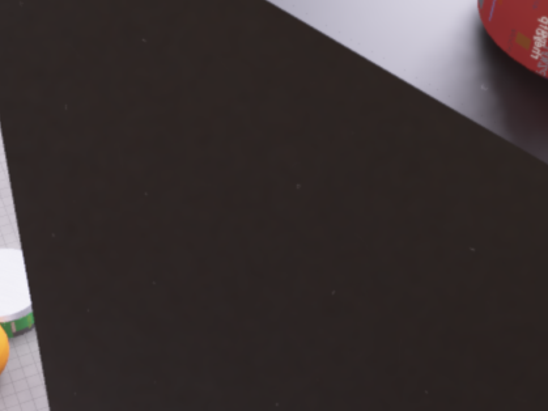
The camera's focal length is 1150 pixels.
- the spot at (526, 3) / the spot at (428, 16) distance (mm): 47
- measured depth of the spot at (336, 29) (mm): 395
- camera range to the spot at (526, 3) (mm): 364
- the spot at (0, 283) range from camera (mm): 1068
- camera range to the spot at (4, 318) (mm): 1045
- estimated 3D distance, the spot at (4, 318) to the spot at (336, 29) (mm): 719
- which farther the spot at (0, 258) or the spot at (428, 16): spot at (0, 258)
